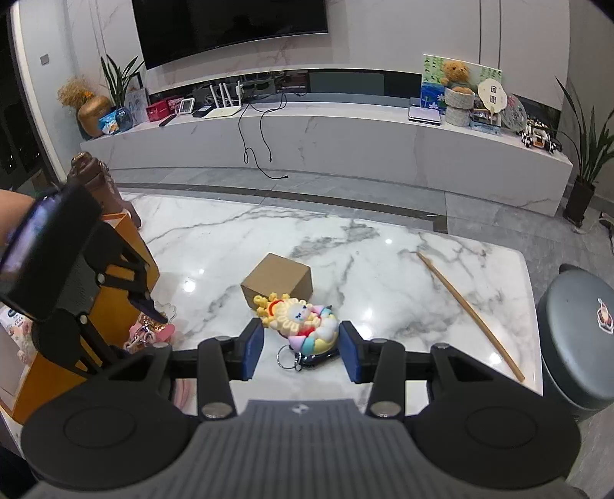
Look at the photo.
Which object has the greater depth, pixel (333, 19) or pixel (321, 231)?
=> pixel (333, 19)
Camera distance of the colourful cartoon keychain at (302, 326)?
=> 14.2 centimeters
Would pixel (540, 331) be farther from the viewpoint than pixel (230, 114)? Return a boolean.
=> false
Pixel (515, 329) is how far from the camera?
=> 27.3 centimeters
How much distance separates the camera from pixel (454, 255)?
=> 37.2 centimeters
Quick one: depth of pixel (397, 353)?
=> 9.1 centimeters
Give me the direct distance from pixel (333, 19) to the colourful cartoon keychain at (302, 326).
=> 145.3 centimeters
